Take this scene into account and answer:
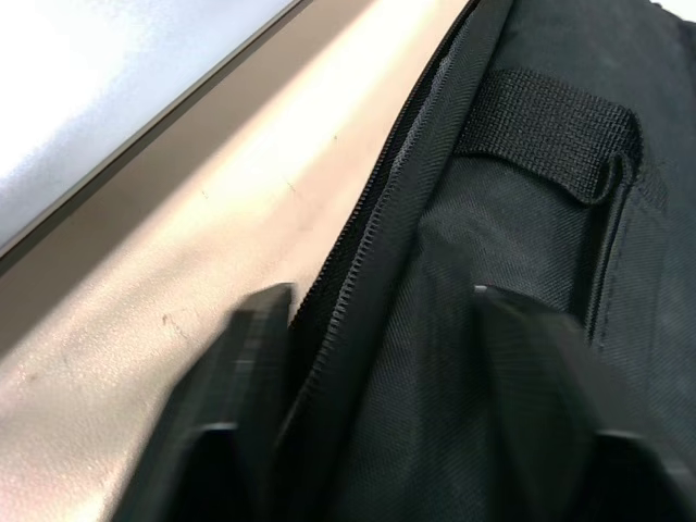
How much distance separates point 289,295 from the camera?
0.268 ft

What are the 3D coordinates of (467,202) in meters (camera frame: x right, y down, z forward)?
(0.032, -0.014, 0.112)

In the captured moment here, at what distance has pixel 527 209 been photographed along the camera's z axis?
11.3 centimetres

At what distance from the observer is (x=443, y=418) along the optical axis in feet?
0.286

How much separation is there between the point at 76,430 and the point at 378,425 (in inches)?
2.65

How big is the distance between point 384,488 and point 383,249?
0.153 feet

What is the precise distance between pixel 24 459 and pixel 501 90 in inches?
5.87

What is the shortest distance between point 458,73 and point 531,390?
0.085 metres

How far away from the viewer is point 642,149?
0.384 feet

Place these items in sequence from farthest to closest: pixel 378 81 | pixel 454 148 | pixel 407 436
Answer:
pixel 378 81
pixel 454 148
pixel 407 436

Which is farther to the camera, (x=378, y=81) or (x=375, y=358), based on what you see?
(x=378, y=81)

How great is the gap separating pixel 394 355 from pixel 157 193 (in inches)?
2.96

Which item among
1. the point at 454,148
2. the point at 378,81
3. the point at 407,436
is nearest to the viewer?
the point at 407,436

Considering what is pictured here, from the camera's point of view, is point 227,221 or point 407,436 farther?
point 227,221

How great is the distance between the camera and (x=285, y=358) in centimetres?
7.6

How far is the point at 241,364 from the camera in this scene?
6.5 centimetres

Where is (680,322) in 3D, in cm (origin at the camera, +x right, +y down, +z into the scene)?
(8.1, 1.6, 10.2)

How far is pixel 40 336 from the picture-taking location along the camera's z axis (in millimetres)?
97

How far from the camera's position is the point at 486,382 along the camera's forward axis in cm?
8.8

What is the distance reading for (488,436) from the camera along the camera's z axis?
83mm

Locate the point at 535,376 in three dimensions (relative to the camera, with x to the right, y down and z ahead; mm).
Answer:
(30, 19, 68)

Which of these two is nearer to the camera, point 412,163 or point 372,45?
point 412,163

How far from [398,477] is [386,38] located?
6.28 inches
